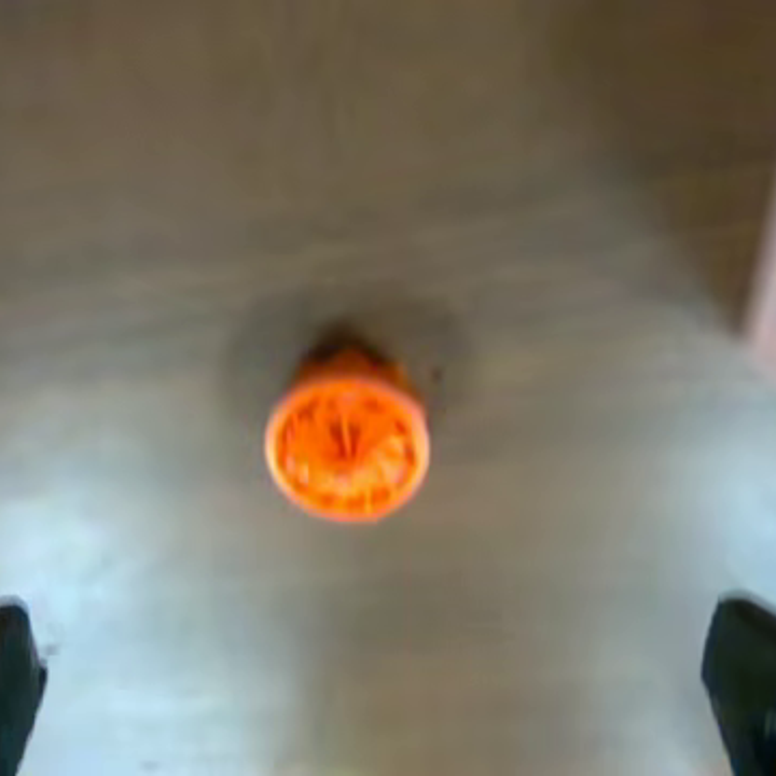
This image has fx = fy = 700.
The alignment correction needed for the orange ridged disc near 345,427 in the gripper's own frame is 1.0 centimeters left and 3.4 centimeters down.
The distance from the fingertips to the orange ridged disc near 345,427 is 12.3 centimeters.
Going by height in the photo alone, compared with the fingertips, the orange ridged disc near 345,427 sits higher.
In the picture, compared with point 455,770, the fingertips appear higher.
